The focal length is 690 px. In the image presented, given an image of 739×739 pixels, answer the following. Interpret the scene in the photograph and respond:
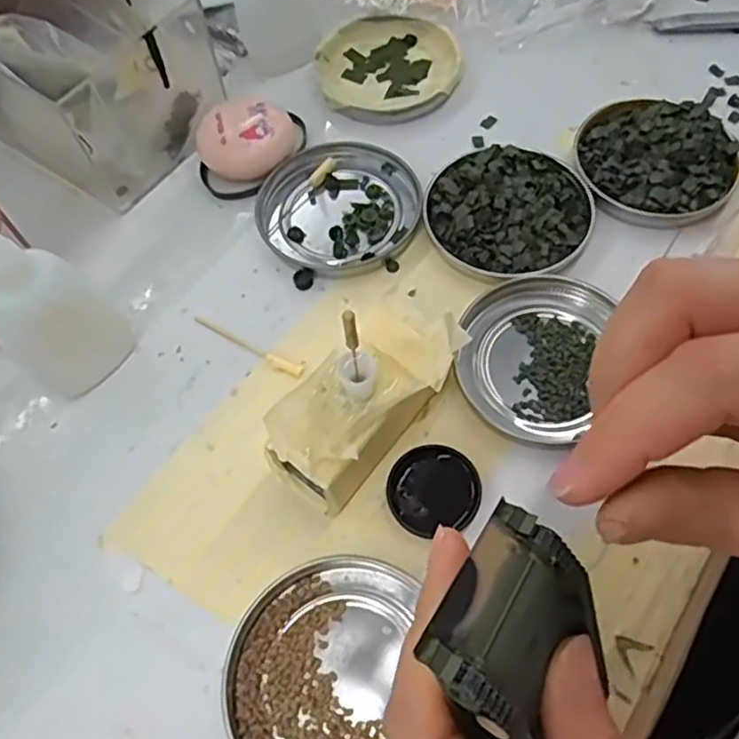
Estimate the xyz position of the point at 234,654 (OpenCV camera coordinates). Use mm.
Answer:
(-48, 101, 248)

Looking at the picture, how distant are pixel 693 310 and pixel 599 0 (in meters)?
0.313

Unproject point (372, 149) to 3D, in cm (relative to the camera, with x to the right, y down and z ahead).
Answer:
(0.2, -11.3, 35.2)

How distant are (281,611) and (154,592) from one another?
0.163ft

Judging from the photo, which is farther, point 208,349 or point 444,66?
point 444,66

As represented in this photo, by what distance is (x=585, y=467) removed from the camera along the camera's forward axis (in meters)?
0.155

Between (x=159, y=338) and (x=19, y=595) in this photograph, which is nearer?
(x=19, y=595)

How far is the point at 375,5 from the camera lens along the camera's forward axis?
0.393 m

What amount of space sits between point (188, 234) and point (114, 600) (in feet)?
0.569

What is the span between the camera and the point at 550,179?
1.073ft

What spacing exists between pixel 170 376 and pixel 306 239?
0.092 m

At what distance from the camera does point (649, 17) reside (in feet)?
1.266

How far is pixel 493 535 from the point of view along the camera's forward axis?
0.162m

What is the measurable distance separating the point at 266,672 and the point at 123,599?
0.063 m

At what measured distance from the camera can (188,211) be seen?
13.85 inches

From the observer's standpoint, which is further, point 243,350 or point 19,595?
point 243,350

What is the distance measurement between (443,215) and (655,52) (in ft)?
0.584

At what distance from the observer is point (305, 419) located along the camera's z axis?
0.837ft

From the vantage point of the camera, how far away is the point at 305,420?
25.5 centimetres

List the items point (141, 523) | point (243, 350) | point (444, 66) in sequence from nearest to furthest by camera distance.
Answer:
point (141, 523) < point (243, 350) < point (444, 66)

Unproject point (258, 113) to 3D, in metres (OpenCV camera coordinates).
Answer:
(-0.056, -0.129, 0.346)

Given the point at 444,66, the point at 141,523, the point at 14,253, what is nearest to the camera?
the point at 14,253

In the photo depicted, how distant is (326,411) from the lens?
0.843 feet
